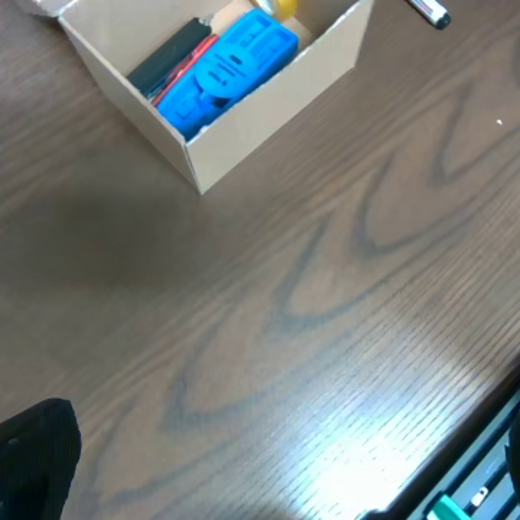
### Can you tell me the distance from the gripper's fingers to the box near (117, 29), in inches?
15.1 inches.

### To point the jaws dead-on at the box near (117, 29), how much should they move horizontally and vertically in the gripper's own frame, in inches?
Left 5.5 inches and up 2.9 inches.

